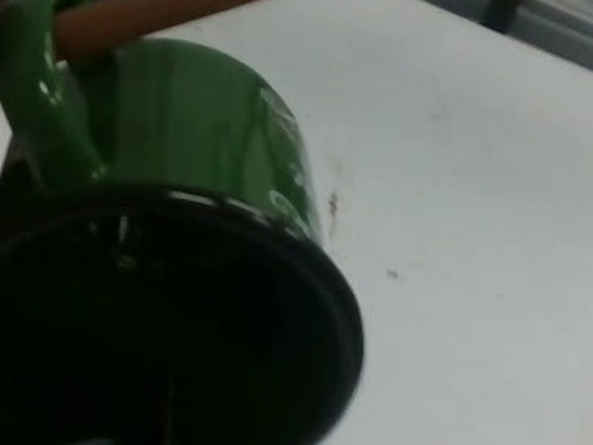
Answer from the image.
From the viewpoint of this photo, the point at <539, 143> is 71.6 centimetres away.
The point at <505, 365> is more remote from the camera than the point at <315, 265> by 35.8 centimetres.
The point at <280, 142> has a depth from the camera of 22.0 centimetres.
The z-distance from the camera to the point at <460, 65> is 76.5 centimetres.
The distance from the camera to the point at <12, 65> is 18.4 centimetres.
By my estimate, the point at <458, 76> is 75.4 centimetres from the camera.
